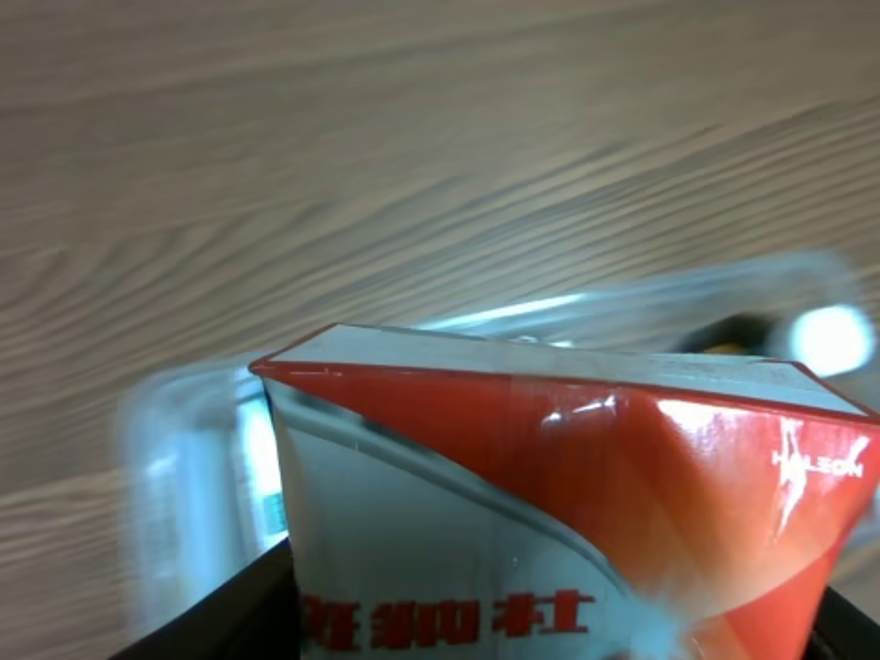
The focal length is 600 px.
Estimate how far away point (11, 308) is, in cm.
31.2
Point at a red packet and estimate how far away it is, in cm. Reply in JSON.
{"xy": [561, 503], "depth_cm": 6.1}
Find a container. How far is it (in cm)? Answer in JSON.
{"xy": [204, 521], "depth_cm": 30.8}
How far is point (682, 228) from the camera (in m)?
0.38
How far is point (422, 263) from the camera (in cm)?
35.2
